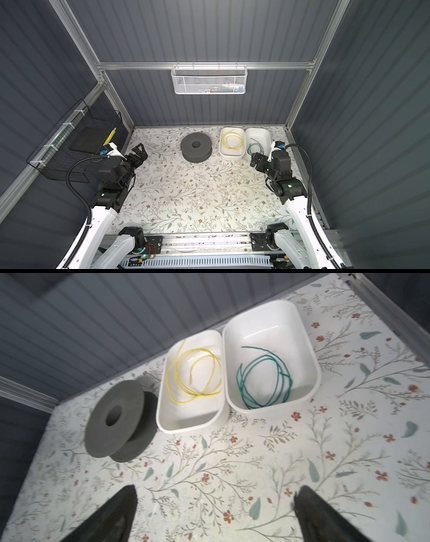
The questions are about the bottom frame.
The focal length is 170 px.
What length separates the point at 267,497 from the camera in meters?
0.292

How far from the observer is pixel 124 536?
0.086m

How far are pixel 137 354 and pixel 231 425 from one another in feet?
1.526

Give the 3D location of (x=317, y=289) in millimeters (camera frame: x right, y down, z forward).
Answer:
(258, -279, 413)

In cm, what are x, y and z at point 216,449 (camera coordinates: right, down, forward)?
(0.2, 8.1, 36.4)

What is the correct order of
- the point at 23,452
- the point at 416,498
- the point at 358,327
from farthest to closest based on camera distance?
the point at 23,452
the point at 358,327
the point at 416,498

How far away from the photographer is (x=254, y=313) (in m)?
0.392

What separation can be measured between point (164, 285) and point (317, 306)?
1.275 ft

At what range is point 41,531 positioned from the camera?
1.584 ft

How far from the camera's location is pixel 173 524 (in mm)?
341

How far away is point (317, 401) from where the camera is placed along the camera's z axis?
31.4 cm

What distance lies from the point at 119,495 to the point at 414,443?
0.364 m

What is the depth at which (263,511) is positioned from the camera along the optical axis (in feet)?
0.943

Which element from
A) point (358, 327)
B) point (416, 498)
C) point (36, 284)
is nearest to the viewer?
point (416, 498)

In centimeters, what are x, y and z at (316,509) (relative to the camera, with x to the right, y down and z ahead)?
(4.5, 4.1, 7.7)

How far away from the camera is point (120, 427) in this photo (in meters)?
0.419

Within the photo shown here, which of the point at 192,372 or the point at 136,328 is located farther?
the point at 136,328

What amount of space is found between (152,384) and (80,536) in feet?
1.672

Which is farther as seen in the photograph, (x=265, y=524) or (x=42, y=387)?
(x=42, y=387)

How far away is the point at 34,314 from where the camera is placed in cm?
46.5

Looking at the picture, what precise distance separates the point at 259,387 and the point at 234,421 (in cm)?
8.8

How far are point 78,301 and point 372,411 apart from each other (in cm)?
70.0

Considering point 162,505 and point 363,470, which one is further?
point 162,505
